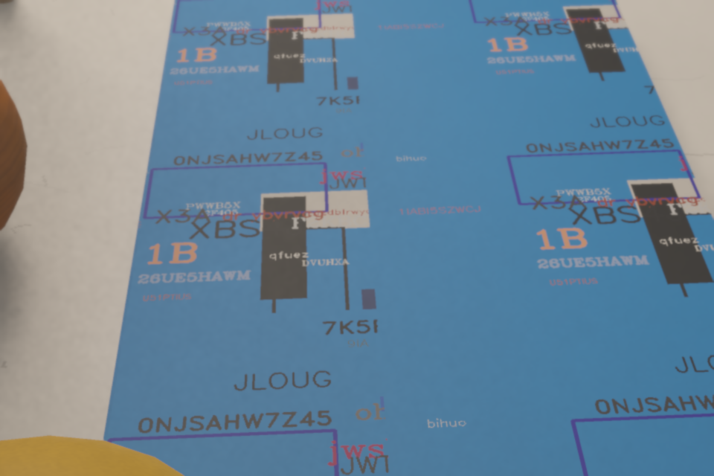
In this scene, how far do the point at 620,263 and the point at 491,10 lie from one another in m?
0.124

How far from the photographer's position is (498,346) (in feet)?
0.839

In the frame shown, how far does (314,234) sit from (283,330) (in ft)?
0.111

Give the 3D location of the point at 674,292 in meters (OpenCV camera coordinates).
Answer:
(0.071, 0.012, 0.268)

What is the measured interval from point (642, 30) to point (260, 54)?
128 mm

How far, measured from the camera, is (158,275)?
27.6 centimetres

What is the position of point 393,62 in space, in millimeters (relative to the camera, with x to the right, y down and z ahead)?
(11, -51, 348)

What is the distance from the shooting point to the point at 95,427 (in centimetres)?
26.0

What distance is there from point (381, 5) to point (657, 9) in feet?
0.317

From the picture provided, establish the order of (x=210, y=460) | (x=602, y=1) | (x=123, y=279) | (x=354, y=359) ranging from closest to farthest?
(x=210, y=460) → (x=354, y=359) → (x=123, y=279) → (x=602, y=1)

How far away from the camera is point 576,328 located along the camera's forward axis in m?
0.260

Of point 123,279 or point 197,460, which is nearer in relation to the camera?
point 197,460

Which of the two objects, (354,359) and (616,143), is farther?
(616,143)

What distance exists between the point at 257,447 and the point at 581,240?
9.6 centimetres

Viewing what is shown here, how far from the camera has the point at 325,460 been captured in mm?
232

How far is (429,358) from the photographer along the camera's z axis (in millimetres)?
253

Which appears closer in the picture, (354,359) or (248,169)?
(354,359)

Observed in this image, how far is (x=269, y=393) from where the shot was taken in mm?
246

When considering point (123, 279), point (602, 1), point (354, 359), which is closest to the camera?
point (354, 359)

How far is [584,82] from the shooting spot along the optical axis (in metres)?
0.338

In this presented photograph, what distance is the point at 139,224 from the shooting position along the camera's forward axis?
0.958 ft

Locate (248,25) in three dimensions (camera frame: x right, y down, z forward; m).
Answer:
(-0.033, -0.065, 0.367)

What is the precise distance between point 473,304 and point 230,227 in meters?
0.063
